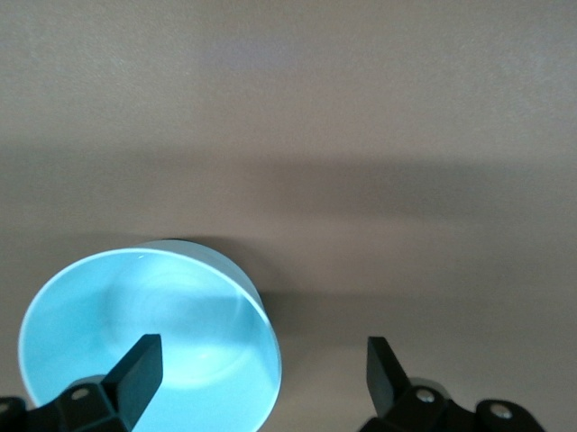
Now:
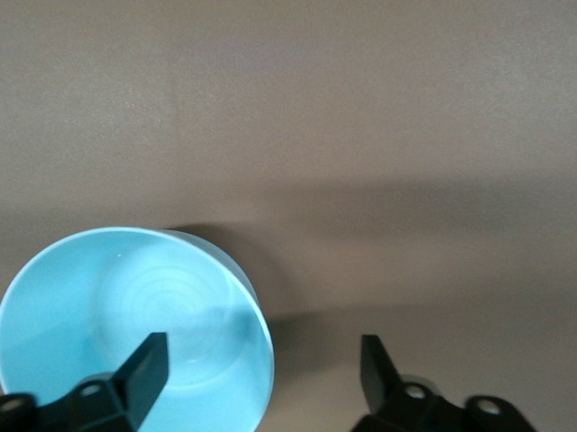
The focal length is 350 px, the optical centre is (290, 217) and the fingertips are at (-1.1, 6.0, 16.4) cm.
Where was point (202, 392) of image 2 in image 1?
[212, 384]
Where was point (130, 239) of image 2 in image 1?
[140, 254]
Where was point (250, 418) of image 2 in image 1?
[258, 412]
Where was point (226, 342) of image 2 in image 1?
[233, 338]
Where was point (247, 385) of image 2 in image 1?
[254, 378]
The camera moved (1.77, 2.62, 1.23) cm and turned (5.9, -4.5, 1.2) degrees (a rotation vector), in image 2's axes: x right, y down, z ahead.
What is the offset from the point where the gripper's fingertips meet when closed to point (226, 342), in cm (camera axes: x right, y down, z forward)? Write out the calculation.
Match in image 1: (233, 338)
Lens distortion: small
With the camera's turn undone = (233, 338) rotated by (-5.9, 4.5, -1.2) degrees = (262, 380)
Shift in y = 380 - 342 = 38 px
Pixels from centre = 380 - 217 = 163 px
Depth = (focal length * move down - pixels from centre * move ahead) / shift = (350 * 2.62 - 163 * 1.23) / 38 = (917 - 200.49) / 38 = 716.51 / 38 = 18.9 cm
Right of the camera = (x - centre x) * depth / focal length = (226 - 290) * 18.9 / 350 = -3.5 cm
Down from the camera = (y - centre y) * depth / focal length = (342 - 217) * 18.9 / 350 = 6.8 cm
Offset = (right, down, depth) - fingertips = (-3.5, 6.8, 18.9) - (-1.1, 6.0, 16.4) = (-2.4, 0.8, 2.5) cm
Between the fingers? no
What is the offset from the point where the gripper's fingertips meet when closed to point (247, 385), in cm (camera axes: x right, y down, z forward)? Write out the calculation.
Match in image 1: (254, 378)
Lens distortion: small
With the camera's turn undone = (254, 378) rotated by (-5.9, 4.5, -1.2) degrees = (284, 424)
Shift in y = 424 - 385 = 39 px
Pixels from centre = 424 - 217 = 207 px
Depth = (focal length * move down - pixels from centre * move ahead) / shift = (350 * 2.62 - 207 * 1.23) / 39 = (917 - 254.61) / 39 = 662.39 / 39 = 17.0 cm
Right of the camera = (x - centre x) * depth / focal length = (247 - 290) * 17.0 / 350 = -2.1 cm
Down from the camera = (y - centre y) * depth / focal length = (385 - 217) * 17.0 / 350 = 8.2 cm
Offset = (right, down, depth) - fingertips = (-2.1, 8.2, 17.0) - (-1.1, 6.0, 16.4) = (-1.0, 2.2, 0.6) cm
Between the fingers? no
